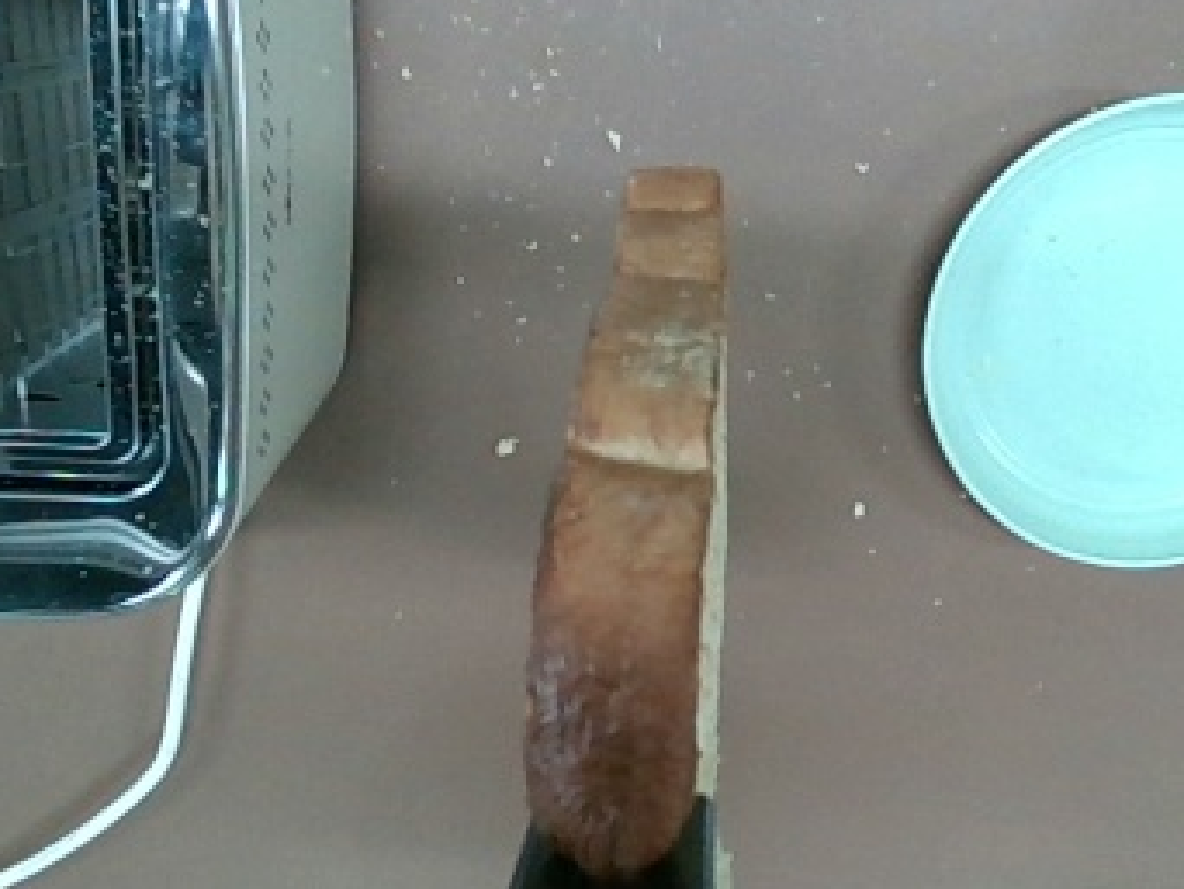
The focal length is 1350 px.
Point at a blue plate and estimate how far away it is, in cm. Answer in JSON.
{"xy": [1164, 323], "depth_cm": 55.6}
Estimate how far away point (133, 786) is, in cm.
58.8
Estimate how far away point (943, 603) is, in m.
0.592
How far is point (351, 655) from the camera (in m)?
0.579
